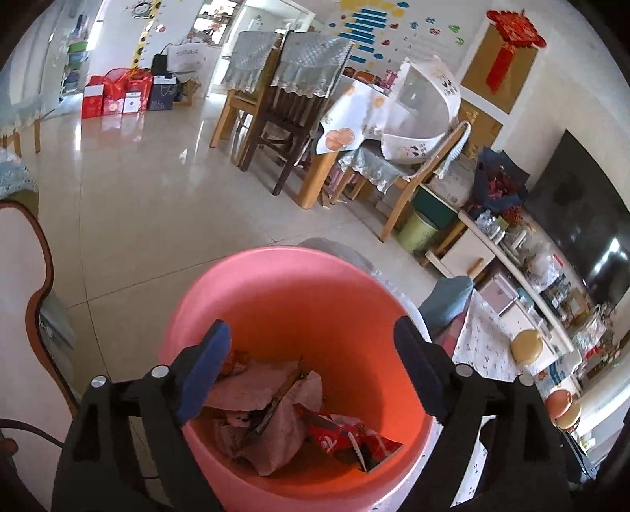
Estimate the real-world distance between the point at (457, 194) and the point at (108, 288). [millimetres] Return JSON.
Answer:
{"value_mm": 1835}
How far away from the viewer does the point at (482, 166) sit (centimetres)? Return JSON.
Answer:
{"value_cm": 110.0}
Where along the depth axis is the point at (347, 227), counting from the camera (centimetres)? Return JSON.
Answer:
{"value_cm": 143.5}
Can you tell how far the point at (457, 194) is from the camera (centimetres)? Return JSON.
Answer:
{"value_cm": 130.5}
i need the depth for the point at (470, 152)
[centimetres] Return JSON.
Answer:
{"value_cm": 127.6}
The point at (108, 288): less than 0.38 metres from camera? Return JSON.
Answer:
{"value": false}
